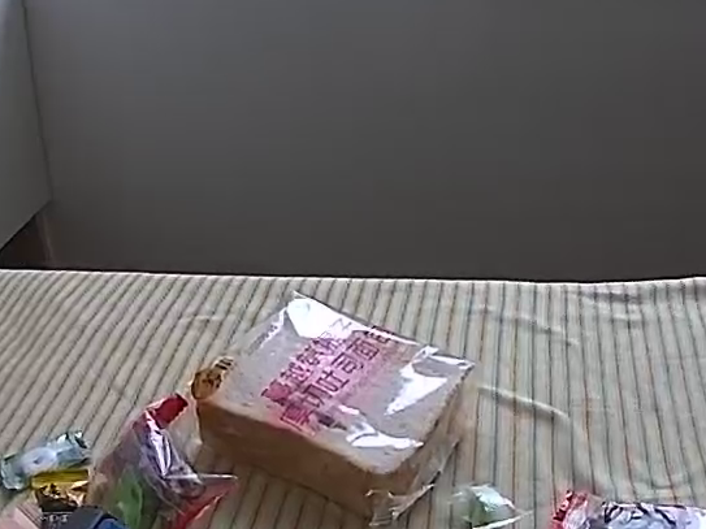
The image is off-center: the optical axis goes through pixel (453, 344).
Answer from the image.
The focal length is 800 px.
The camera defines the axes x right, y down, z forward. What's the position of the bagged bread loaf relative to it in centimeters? [-5.3, 5.0, 32.9]
